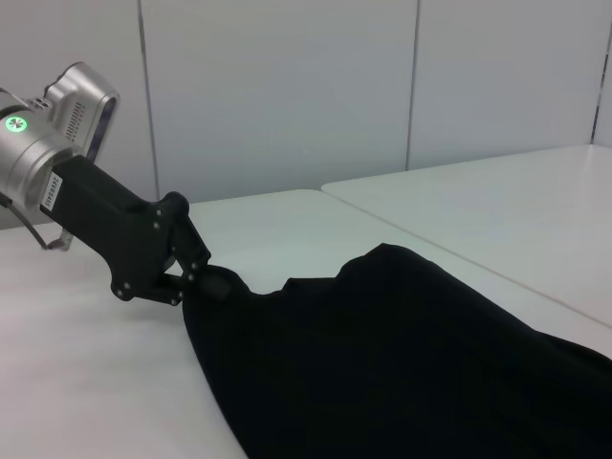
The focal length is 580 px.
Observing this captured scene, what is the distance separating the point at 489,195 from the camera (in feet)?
2.596

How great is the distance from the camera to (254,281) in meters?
0.532

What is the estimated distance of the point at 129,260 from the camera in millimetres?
425

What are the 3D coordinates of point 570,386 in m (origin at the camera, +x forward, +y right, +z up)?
(0.363, 0.160, -0.097)

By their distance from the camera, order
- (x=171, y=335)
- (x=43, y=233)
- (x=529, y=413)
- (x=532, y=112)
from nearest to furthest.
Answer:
(x=529, y=413) → (x=171, y=335) → (x=43, y=233) → (x=532, y=112)

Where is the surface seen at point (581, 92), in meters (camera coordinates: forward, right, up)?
(1.055, 0.487, 0.250)

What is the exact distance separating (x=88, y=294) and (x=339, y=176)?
482mm

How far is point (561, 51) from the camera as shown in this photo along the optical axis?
100.3cm

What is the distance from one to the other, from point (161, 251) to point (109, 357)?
83mm

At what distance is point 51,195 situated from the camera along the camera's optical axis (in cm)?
42.3

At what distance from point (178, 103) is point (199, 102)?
28 mm

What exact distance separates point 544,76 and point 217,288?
2.585 ft

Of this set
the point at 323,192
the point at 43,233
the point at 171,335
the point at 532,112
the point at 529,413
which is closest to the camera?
the point at 529,413

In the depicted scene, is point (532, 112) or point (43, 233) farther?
point (532, 112)

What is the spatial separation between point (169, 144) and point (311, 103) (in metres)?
0.212

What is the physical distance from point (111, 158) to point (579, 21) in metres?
0.799

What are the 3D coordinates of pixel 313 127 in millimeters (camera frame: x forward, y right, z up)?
(859, 2, 153)

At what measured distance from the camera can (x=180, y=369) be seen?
40.3 centimetres

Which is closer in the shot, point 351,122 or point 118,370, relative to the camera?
point 118,370

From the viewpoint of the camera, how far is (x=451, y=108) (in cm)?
95.0

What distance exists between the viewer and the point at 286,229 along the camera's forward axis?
2.185 feet

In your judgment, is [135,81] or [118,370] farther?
[135,81]

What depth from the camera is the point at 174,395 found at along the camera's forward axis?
14.78 inches
